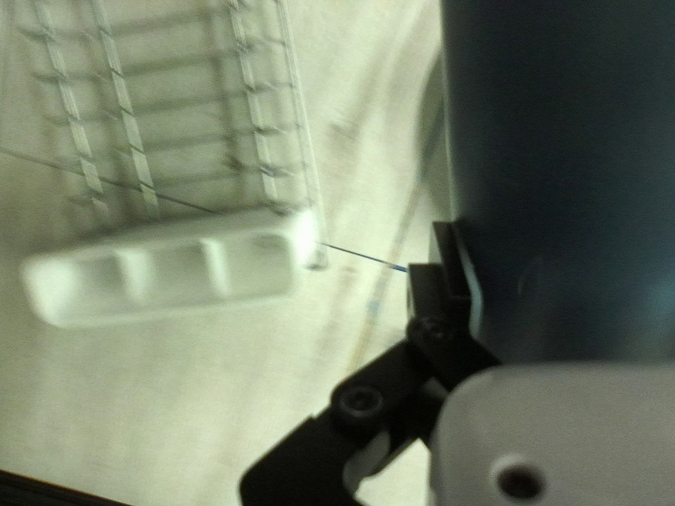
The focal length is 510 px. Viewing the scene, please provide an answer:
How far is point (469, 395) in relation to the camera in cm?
7.6

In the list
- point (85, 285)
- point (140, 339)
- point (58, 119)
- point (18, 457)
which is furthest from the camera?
point (18, 457)

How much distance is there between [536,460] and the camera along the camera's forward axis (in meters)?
0.066

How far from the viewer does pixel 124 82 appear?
0.376m

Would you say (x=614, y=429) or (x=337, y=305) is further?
(x=337, y=305)

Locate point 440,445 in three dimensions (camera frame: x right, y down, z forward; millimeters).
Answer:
(15, 28, 72)

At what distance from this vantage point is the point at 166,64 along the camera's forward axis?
36.9 cm

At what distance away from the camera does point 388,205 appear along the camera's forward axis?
38.2cm

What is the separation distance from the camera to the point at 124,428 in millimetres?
469

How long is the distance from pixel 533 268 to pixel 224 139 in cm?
31.0

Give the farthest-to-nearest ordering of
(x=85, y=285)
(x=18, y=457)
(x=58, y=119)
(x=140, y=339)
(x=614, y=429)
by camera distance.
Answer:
1. (x=18, y=457)
2. (x=140, y=339)
3. (x=58, y=119)
4. (x=85, y=285)
5. (x=614, y=429)

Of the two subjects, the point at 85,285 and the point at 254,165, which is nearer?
the point at 85,285

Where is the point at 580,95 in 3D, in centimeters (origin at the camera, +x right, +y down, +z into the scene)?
(4.1, -2.7, 8.3)

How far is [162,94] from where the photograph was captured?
375 mm

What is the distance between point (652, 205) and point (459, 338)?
0.148 feet

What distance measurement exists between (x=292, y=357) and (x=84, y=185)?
211mm

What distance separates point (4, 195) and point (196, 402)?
22.6 centimetres

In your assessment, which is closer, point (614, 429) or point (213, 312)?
point (614, 429)

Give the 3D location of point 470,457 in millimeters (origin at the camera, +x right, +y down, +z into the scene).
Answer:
(18, 28, 68)

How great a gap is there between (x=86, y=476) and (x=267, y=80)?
399 millimetres

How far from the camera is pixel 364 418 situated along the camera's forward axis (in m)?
0.095

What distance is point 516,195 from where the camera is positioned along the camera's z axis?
10.3cm
